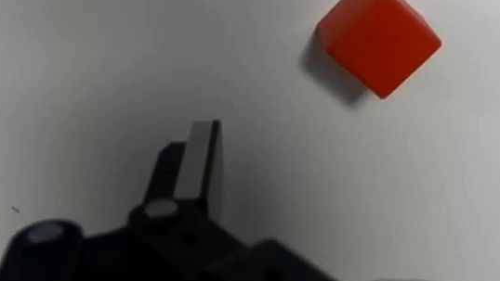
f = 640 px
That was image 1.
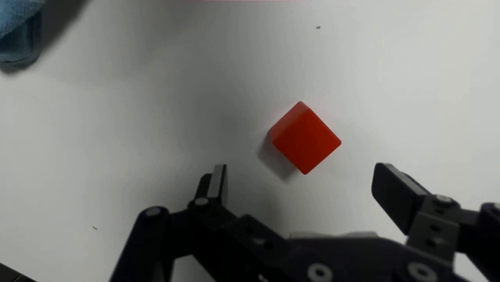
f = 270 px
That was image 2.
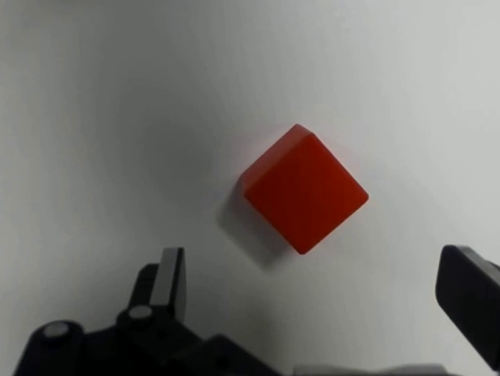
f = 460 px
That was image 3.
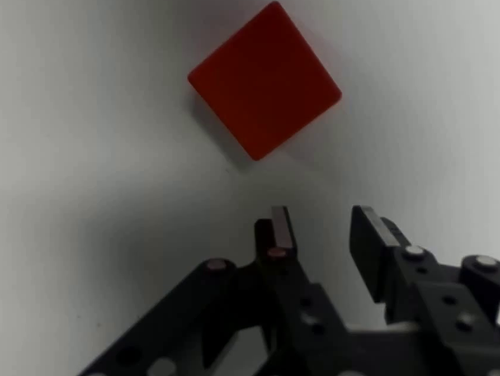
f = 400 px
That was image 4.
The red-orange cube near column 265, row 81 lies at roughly 174 millimeters from the camera.
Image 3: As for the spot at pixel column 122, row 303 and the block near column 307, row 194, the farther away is the spot at pixel column 122, row 303.
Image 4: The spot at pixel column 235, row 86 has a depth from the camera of 176 millimeters.
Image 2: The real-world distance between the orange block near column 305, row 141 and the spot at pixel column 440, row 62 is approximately 172 millimeters.
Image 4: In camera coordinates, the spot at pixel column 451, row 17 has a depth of 208 millimeters.
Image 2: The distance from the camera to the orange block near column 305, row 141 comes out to 261 millimeters.
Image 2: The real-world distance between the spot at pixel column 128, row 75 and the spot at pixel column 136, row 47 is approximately 32 millimeters.
